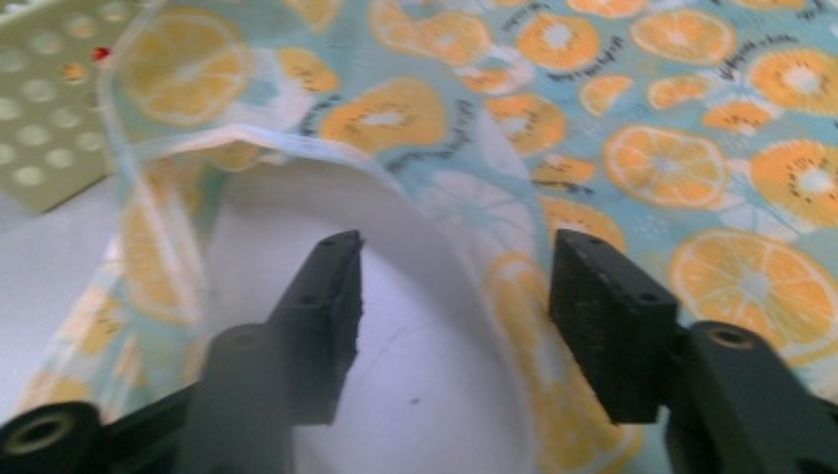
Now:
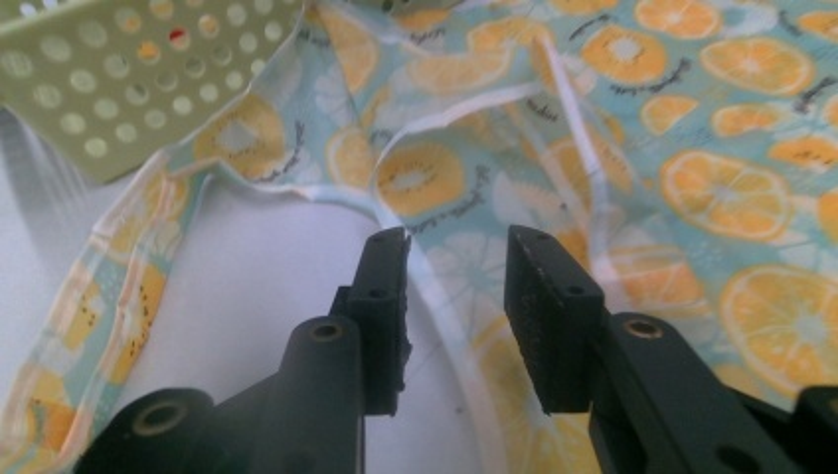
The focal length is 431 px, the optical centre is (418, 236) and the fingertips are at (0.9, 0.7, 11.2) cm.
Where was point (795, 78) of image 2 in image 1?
[719, 45]
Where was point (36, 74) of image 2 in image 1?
out of view
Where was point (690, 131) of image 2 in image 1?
[628, 108]
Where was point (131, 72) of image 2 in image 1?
[57, 96]
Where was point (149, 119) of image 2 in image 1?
[83, 142]
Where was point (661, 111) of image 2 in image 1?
[598, 92]
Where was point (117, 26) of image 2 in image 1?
[35, 52]
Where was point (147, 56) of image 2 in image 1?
[72, 79]
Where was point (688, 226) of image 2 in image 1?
[634, 201]
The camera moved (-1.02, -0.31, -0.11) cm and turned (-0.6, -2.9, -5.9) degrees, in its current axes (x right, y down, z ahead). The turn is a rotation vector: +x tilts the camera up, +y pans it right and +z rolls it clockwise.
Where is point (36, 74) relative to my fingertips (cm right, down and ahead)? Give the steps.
Same point in image 1: out of view, so can't triangulate
Depth ≈ 17.2 cm
Right of the camera ≈ -15.4 cm
Down from the camera ≈ -6.5 cm
From the fingertips = (right, down, depth) - fingertips = (-15.4, -6.5, 17.2) - (0.9, 0.7, 11.2) = (-16.3, -7.2, 6.0) cm
If I closed now, would that point be between the fingertips? no
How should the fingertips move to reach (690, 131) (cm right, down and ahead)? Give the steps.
Same point in image 1: (628, 108)
Lens distortion: small
Corrected for the turn = (628, 108) rotated by (0.6, 2.9, 5.9) degrees = (669, 124)
Parallax in x = 669 - 690 = -21 px
Pixels from centre = 669 - 418 = 251 px
Depth = (focal length × move right - pixels from centre × move ahead) / parallax = (431 × (-1.02) - 251 × (-0.11)) / (-21) = (-439.62 - (-27.61)) / (-21) = -412.01 / (-21) = 19.6 cm
Right of the camera = (x - centre x) × depth / focal length = (690 - 418) × 19.6 / 431 = 12.4 cm
Down from the camera = (y - centre y) × depth / focal length = (131 - 236) × 19.6 / 431 = -4.8 cm
From the fingertips = (right, down, depth) - fingertips = (12.4, -4.8, 19.6) - (0.9, 0.7, 11.2) = (11.5, -5.5, 8.4) cm
If I closed now, would that point be between the fingertips? no
